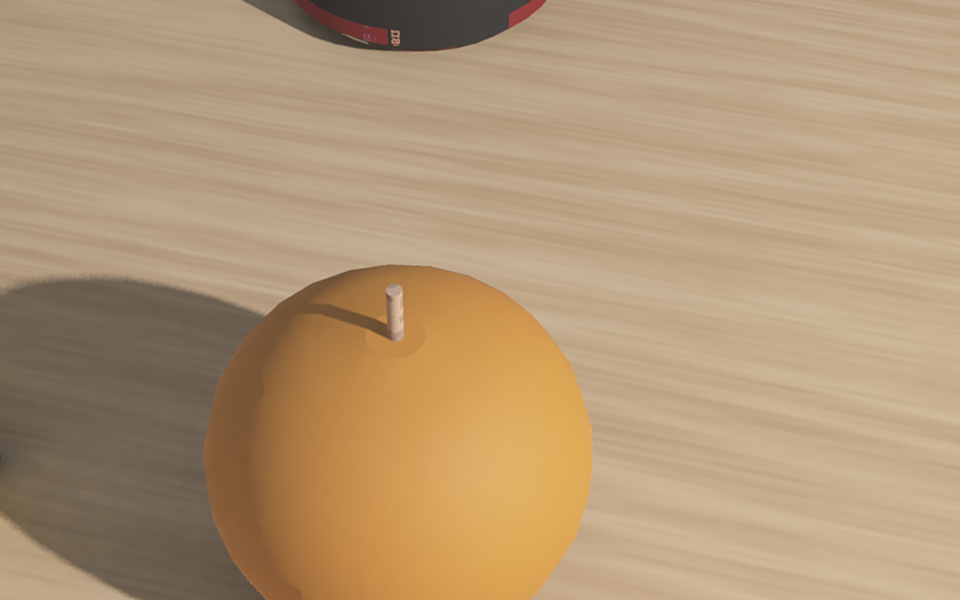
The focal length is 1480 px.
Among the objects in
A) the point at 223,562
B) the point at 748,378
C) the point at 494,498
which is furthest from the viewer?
the point at 748,378

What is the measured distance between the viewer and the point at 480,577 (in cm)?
22.6

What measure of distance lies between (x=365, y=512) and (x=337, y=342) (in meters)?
0.027

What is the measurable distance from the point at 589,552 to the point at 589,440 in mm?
37

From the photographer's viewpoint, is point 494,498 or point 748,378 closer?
point 494,498

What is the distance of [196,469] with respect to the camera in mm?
284

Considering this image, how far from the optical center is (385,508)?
0.219 meters

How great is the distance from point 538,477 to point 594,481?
0.059m

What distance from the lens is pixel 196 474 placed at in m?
0.283

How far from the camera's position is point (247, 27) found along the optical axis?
1.248 feet

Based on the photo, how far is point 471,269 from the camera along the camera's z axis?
322 millimetres

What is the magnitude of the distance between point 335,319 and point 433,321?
0.050 feet

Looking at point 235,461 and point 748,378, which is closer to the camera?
point 235,461

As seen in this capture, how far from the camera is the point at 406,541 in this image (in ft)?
0.721

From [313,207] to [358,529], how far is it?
5.10 inches

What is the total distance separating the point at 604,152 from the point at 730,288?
5.0cm

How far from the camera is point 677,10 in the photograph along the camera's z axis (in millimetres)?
389

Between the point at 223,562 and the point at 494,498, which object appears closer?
the point at 494,498

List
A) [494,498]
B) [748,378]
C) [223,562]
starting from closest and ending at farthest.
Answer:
[494,498]
[223,562]
[748,378]

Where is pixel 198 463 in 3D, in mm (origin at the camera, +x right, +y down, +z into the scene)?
(-54, 31, 285)

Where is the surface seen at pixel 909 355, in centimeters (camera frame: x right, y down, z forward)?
(8.9, 1.1, 30.8)

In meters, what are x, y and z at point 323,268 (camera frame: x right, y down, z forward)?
(-0.034, -0.007, 0.322)

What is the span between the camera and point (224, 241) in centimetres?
32.7
